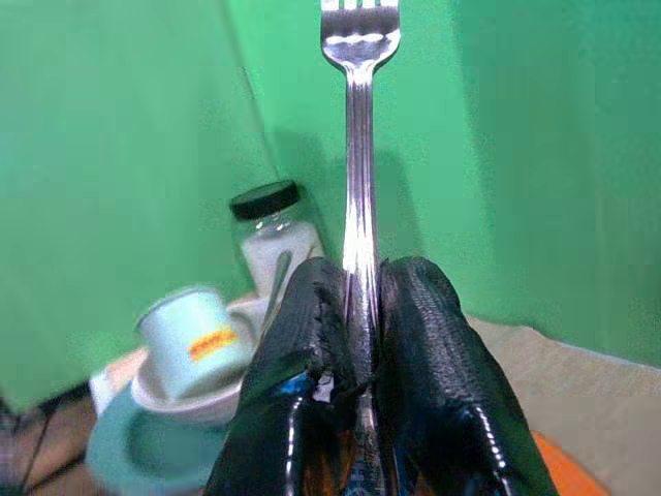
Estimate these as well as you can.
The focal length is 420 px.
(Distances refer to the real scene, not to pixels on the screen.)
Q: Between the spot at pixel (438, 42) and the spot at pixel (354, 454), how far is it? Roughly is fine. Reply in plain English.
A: Close to 301 mm.
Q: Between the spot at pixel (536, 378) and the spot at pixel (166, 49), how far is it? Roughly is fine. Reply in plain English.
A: Close to 531 mm.
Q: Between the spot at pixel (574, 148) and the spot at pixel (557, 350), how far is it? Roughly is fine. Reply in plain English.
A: Close to 163 mm.
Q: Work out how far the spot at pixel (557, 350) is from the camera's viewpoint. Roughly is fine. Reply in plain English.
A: 326 mm, roughly.
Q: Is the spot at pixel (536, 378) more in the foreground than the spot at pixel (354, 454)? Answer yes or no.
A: No
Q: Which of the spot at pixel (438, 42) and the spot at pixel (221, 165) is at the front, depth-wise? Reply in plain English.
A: Closer: the spot at pixel (438, 42)
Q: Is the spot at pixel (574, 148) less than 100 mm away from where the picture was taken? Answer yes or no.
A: No
